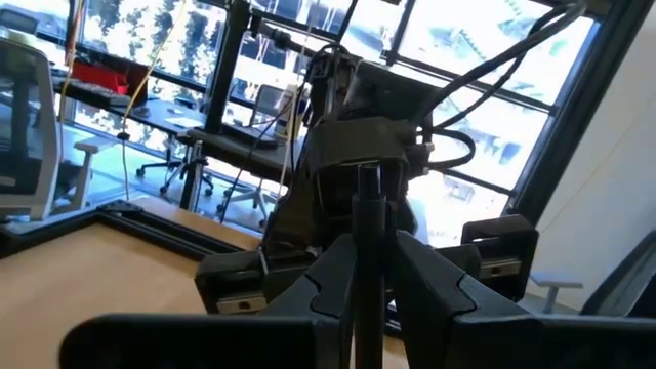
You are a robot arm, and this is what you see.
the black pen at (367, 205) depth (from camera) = 0.098 m
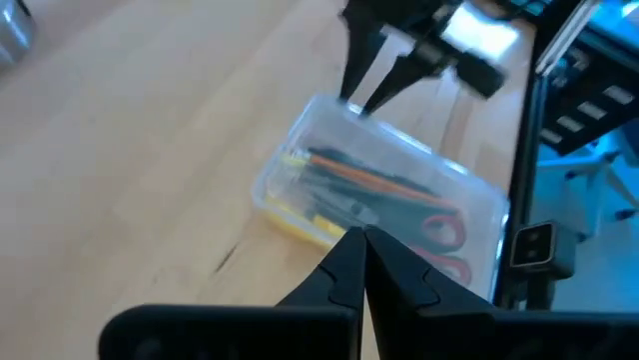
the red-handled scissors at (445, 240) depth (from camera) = 0.323 m
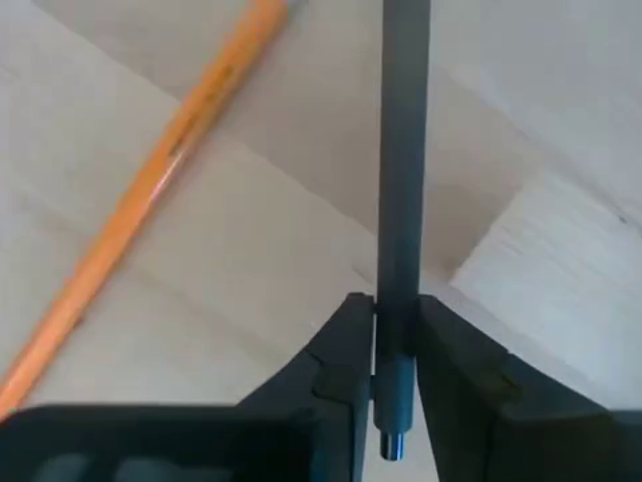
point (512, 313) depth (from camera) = 0.126 m
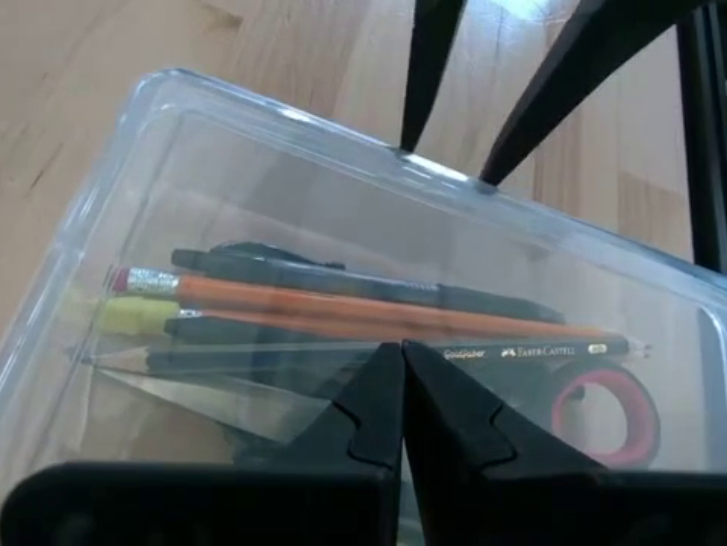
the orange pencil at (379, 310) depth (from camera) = 0.154 m
